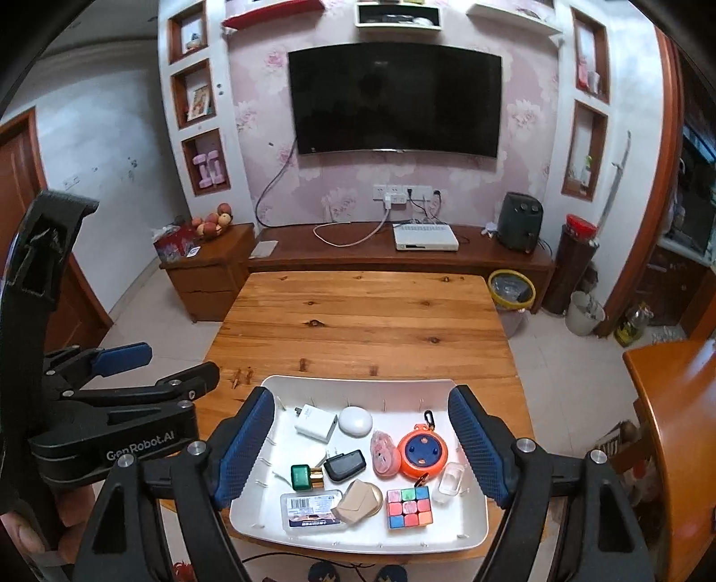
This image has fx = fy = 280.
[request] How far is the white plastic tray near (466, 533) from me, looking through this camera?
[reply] about 26.6 centimeters
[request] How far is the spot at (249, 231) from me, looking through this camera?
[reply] about 143.0 centimeters
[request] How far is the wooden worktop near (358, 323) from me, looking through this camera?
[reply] about 59.6 centimeters
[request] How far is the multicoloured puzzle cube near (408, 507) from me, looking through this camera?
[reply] about 28.2 centimeters
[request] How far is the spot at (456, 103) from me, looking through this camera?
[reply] about 100.9 centimeters
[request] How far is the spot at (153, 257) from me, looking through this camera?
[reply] about 212.7 centimeters
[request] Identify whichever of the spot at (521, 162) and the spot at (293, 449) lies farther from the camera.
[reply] the spot at (521, 162)
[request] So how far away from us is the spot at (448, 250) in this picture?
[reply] about 132.8 centimeters
